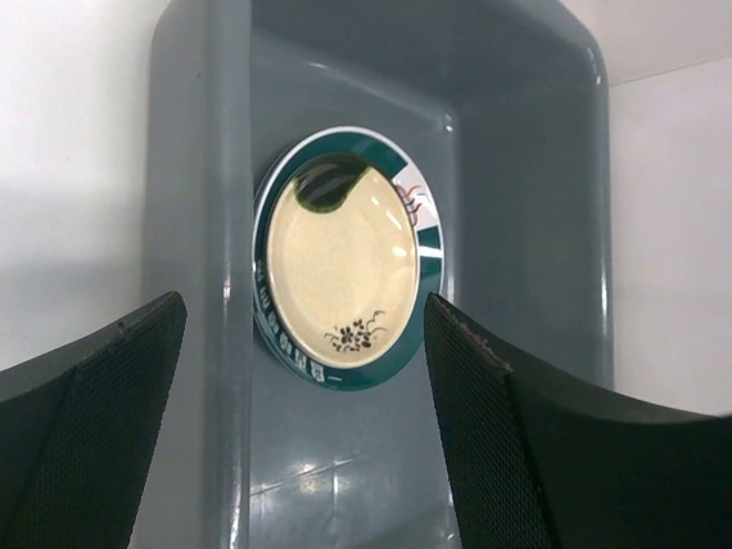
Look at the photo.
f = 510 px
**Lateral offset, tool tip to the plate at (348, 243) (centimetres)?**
Something like 2.5 cm to the right.

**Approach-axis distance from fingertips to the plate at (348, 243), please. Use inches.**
6.2 in more.

